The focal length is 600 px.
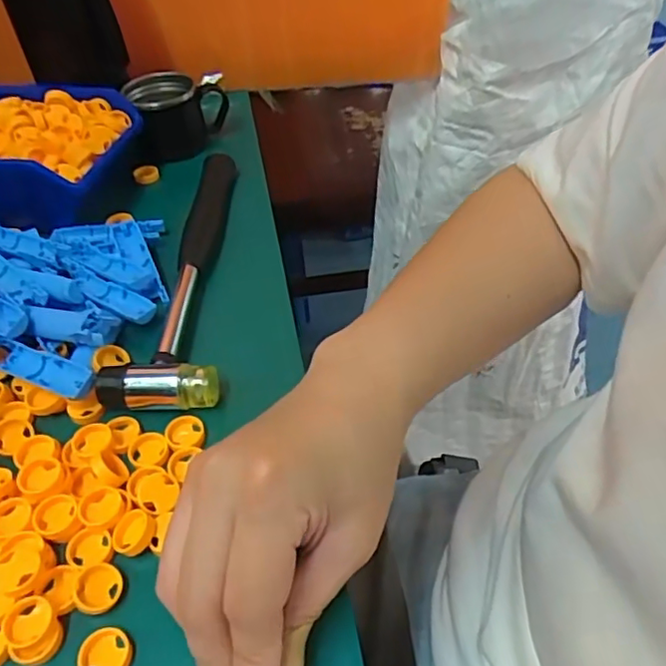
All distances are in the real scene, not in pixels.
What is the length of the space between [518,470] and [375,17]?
2.186 ft

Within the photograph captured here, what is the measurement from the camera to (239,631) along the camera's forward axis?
0.650ft

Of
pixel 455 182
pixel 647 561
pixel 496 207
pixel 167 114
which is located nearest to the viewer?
pixel 647 561

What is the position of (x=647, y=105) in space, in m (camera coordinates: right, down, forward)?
(0.141, -0.102, 0.269)

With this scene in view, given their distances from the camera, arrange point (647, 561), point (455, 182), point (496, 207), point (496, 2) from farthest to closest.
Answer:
1. point (496, 2)
2. point (455, 182)
3. point (496, 207)
4. point (647, 561)

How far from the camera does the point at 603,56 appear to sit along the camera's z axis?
0.489 metres

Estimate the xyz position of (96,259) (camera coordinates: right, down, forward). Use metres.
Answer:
(-0.153, -0.047, 0.387)

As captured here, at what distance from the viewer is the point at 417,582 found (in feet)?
1.249

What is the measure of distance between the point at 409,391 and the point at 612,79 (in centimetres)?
40.6

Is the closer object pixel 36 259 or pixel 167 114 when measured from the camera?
pixel 36 259

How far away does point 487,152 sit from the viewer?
485mm

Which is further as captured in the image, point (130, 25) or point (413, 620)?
point (130, 25)

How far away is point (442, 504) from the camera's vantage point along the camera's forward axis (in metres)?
0.435

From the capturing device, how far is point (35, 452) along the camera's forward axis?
0.978 feet

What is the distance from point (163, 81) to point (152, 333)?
9.92 inches

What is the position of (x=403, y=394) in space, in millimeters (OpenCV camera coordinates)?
(31, 27, 261)

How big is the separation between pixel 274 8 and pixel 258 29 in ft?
0.143

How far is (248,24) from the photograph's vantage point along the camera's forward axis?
776mm

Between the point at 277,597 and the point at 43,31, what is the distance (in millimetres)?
468

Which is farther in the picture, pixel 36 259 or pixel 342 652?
pixel 36 259

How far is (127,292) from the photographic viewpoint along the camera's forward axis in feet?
1.194

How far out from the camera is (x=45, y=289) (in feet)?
1.154

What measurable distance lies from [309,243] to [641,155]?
123.2cm
